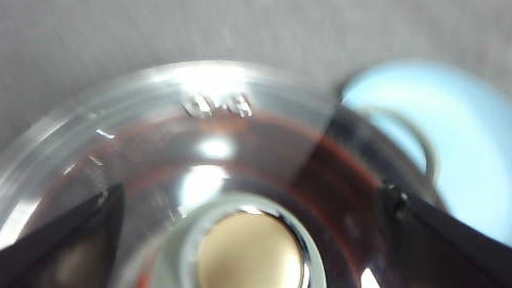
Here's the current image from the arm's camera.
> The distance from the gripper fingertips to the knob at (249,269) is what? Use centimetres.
approx. 3.9 cm
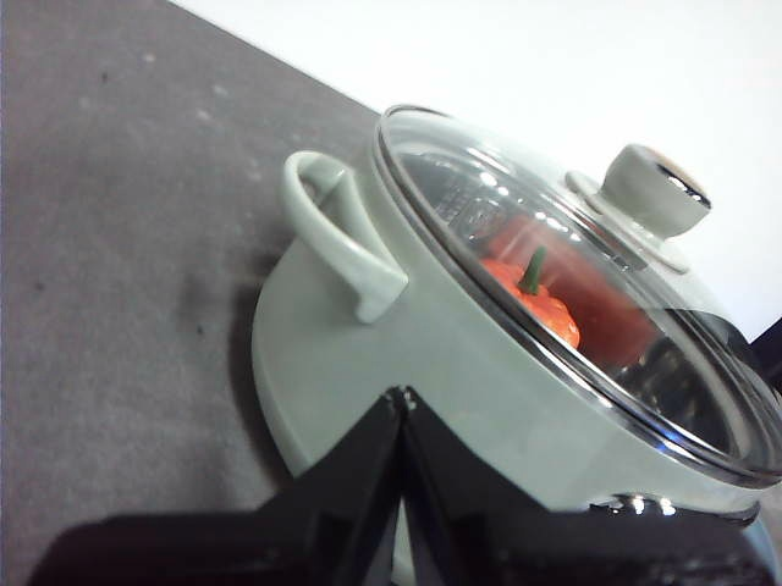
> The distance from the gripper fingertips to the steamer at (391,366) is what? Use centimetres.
approx. 7.1 cm
